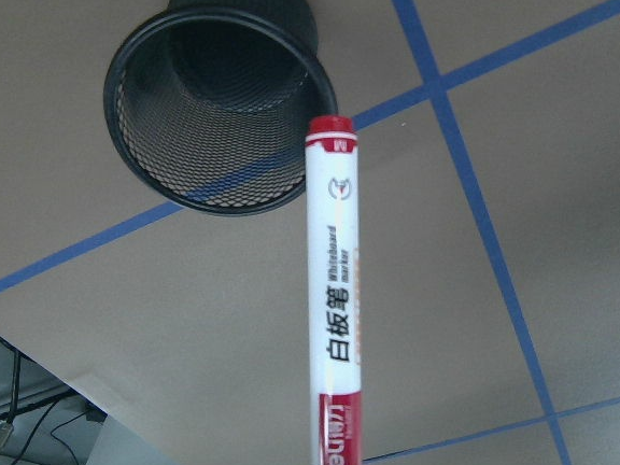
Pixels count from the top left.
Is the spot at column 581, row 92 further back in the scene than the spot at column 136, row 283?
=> No.
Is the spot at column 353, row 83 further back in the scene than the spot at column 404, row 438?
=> No.
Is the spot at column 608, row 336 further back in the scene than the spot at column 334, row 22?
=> Yes.
